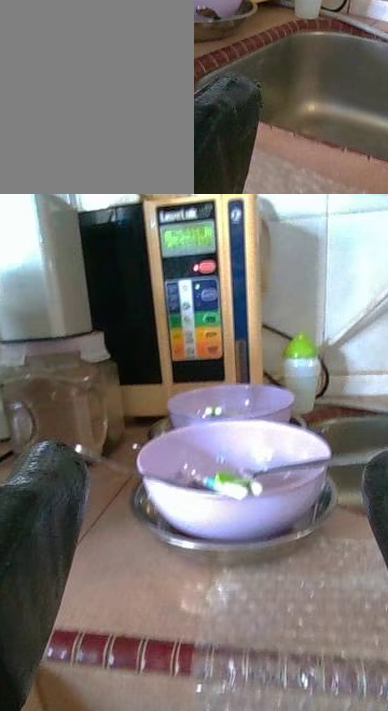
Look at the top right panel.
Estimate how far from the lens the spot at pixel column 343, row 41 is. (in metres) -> About 0.583 m
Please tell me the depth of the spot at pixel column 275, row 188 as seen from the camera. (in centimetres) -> About 22.9 cm
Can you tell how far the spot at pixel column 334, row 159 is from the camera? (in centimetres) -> About 25.9 cm
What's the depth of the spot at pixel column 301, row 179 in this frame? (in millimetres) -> About 238 mm
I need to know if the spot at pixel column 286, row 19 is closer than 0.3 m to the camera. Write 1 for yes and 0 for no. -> 0
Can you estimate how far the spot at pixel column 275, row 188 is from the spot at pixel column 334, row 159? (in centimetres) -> About 5.0 cm
